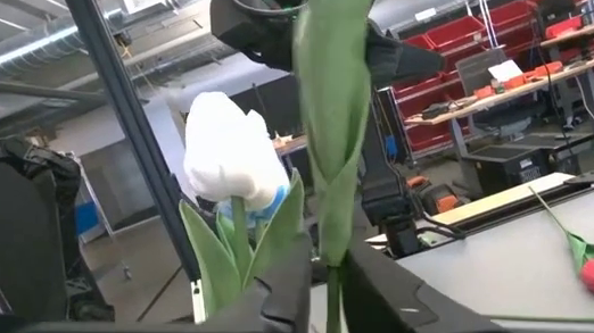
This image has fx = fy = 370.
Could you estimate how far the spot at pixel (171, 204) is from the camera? 0.61 m
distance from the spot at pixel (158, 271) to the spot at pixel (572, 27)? 5.07 m
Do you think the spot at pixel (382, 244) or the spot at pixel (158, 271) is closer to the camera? the spot at pixel (382, 244)
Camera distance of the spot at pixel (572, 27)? 3.75 m
